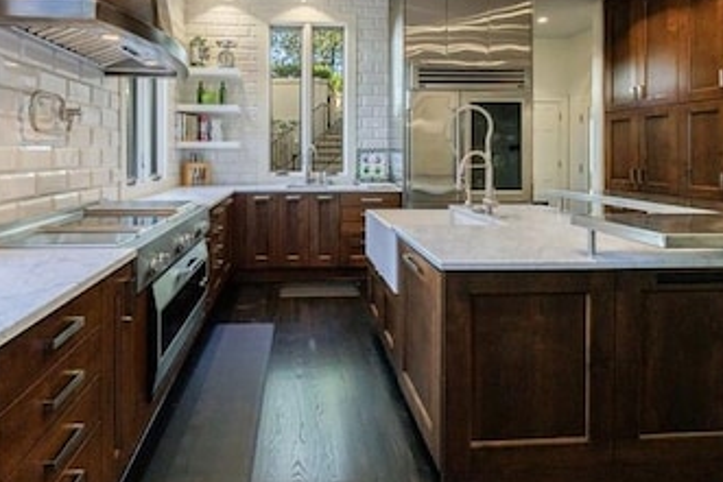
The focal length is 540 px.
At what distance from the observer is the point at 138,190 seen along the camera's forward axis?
3.82 metres

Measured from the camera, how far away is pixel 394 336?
289 cm

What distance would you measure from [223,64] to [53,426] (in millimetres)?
4491

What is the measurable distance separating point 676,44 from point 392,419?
163 inches

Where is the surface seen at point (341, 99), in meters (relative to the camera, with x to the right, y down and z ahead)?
(-0.22, -1.50, 5.49)

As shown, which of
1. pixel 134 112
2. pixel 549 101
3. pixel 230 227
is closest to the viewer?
pixel 134 112

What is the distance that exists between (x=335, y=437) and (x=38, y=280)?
1505 mm

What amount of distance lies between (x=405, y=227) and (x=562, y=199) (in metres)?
1.05

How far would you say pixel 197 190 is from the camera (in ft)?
15.1

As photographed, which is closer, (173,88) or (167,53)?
(167,53)

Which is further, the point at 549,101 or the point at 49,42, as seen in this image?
the point at 549,101

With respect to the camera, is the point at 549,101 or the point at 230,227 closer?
the point at 230,227

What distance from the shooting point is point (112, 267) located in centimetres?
167

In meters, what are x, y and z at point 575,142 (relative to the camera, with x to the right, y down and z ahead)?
(3.05, -1.48, 7.95)

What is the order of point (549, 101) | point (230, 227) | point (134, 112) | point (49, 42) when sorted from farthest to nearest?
point (549, 101) > point (230, 227) > point (134, 112) > point (49, 42)

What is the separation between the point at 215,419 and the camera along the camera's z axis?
2.63 meters

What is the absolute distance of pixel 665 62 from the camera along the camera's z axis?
4859 millimetres

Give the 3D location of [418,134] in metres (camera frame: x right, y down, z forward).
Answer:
(0.49, -0.99, 4.81)

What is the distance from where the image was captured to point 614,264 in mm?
1939

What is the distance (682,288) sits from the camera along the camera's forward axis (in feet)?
6.62

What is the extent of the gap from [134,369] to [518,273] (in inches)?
54.7

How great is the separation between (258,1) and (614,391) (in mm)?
4723

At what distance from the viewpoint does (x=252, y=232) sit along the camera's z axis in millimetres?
4976
